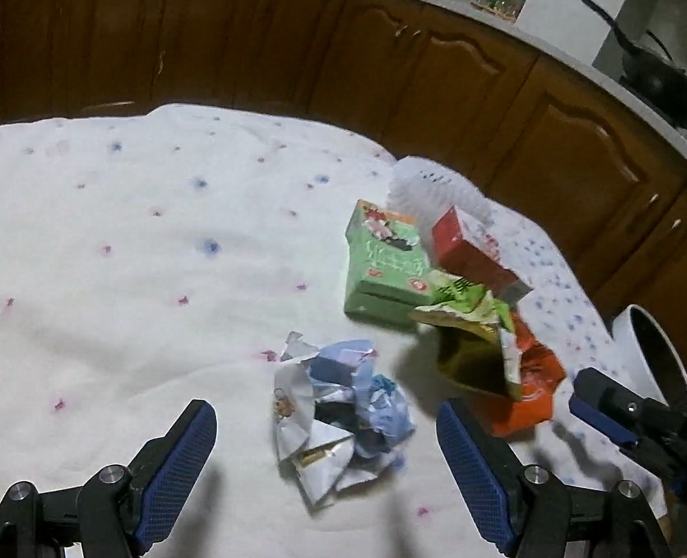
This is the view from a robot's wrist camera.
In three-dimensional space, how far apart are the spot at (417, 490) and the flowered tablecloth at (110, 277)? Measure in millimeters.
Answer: 204 mm
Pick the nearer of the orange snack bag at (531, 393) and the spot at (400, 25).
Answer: The orange snack bag at (531, 393)
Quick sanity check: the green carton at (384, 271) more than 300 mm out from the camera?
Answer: No
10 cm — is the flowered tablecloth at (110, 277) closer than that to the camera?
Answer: No
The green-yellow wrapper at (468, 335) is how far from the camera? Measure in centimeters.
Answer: 16.5 cm
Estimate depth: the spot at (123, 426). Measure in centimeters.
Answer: 12.6 cm
